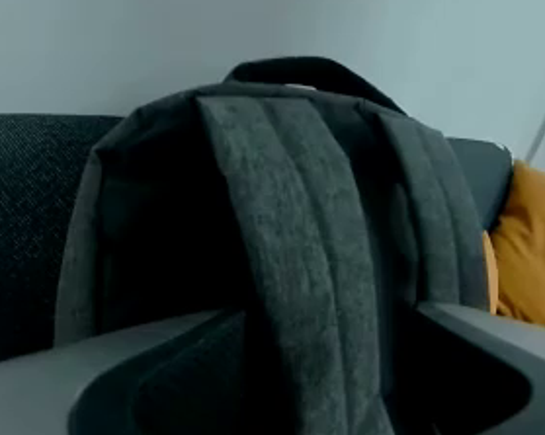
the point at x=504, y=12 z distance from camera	0.326 meters
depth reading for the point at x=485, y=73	0.392 meters
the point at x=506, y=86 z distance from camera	0.460 meters
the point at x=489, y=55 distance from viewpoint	0.369 meters
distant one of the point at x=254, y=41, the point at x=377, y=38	the point at x=377, y=38
